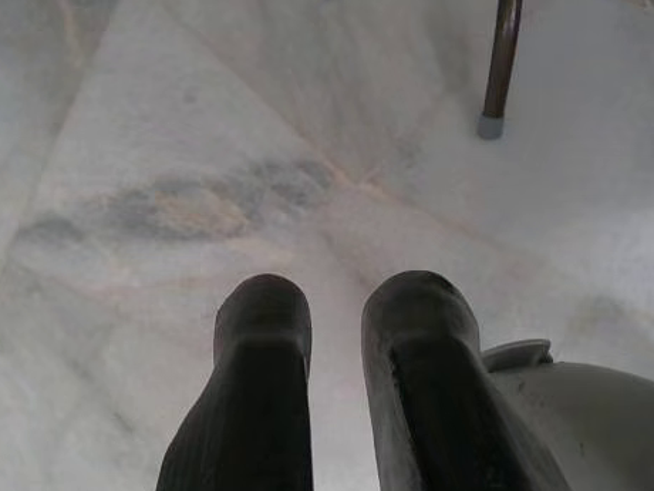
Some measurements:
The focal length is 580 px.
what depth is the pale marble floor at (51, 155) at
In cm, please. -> 65 cm
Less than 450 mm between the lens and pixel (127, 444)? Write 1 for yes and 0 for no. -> 0
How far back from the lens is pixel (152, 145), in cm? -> 64 cm
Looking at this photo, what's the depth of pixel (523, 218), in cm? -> 60 cm
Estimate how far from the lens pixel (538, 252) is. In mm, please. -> 599 mm
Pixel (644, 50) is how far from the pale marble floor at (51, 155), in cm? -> 64 cm
